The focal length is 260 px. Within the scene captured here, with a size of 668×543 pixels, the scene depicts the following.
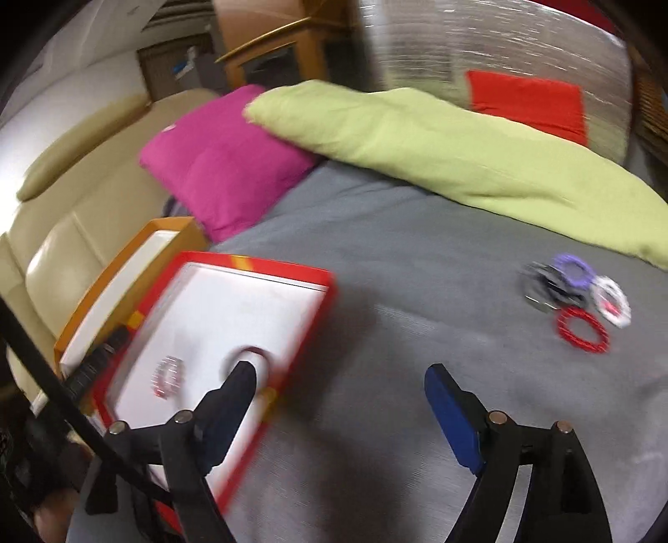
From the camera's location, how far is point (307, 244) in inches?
12.73

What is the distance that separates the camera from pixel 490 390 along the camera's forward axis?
0.540 feet

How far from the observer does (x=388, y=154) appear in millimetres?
324

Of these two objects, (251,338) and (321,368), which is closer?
(321,368)

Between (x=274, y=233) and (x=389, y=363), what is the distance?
0.811 ft

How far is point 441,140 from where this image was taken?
0.288 meters

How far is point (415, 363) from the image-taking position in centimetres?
19.6

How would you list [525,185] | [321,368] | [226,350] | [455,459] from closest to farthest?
[455,459] < [321,368] < [226,350] < [525,185]

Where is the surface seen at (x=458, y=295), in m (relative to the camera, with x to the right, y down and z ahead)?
(0.117, 0.001, 0.232)

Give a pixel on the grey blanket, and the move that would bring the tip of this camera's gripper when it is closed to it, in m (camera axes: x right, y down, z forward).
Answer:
[397, 251], offset (0.066, -0.086, 0.158)

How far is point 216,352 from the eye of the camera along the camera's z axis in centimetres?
23.2

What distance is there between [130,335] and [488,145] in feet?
1.875

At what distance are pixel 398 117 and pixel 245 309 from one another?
33.8 cm

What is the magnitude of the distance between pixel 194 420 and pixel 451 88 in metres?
1.015

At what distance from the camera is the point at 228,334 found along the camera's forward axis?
0.244m

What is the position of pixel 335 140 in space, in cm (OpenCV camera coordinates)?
(-0.6, -23.6, 34.4)

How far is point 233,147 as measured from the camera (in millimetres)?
378

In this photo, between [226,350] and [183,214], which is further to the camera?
[183,214]
